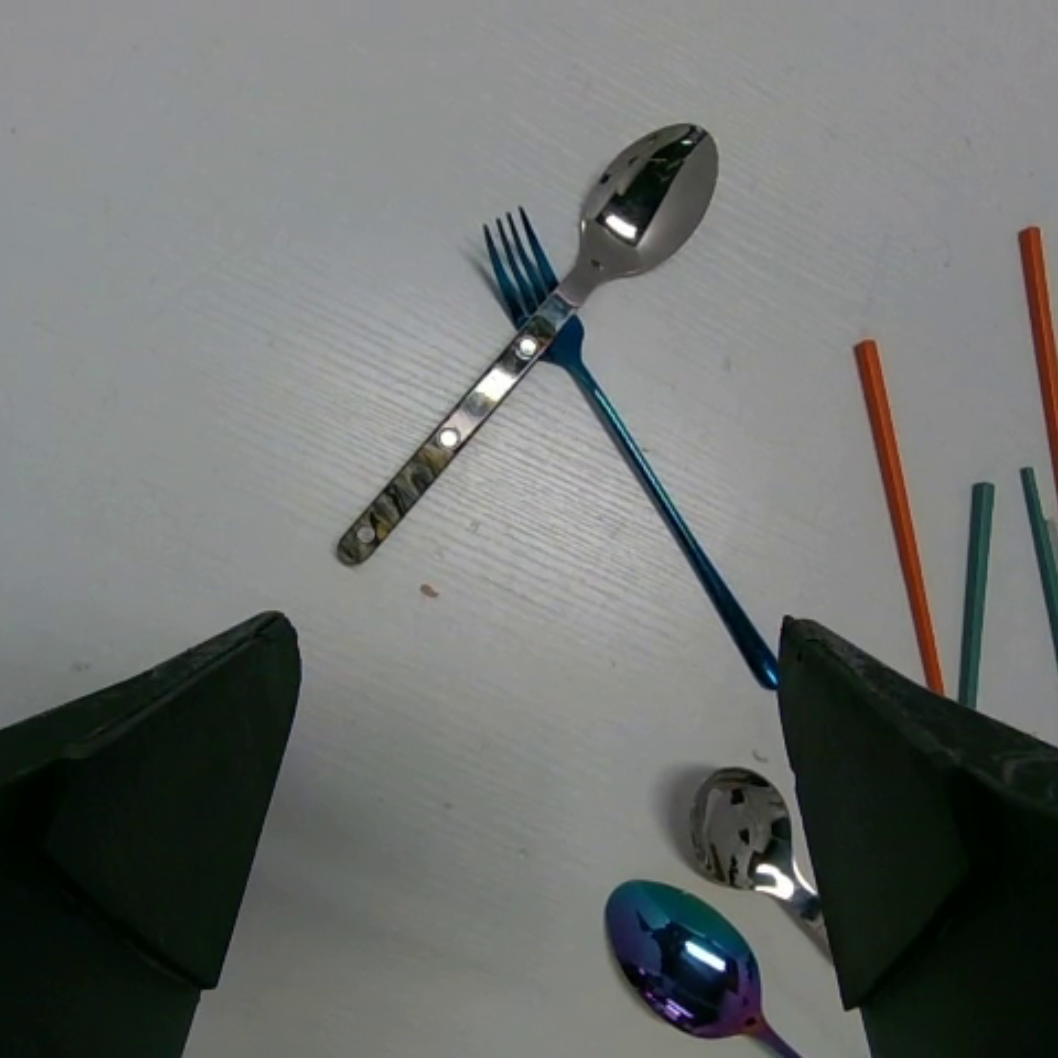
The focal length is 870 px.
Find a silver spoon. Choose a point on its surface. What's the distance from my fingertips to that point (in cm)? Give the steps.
Where the fingertips would meet: pixel (534, 635), depth ≈ 14.9 cm
Silver spoon: pixel (741, 825), depth ≈ 32.3 cm
Ahead = object depth - fingertip depth = 32.3 - 14.9 = 17.4 cm
Right of the fingertips ≈ 7.1 cm
Down from the fingertips ≈ 9.1 cm
Straight-line distance = sqrt(ahead^2 + right^2 + down^2) = sqrt(17.4^2 + 7.1^2 + 9.1^2) = 20.9 cm
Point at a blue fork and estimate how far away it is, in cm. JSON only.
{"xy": [530, 276], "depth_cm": 33.5}
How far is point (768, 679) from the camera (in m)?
0.354
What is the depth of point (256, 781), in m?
0.131
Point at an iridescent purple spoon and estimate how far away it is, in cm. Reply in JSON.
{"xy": [693, 968], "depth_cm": 32.6}
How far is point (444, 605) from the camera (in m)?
0.326
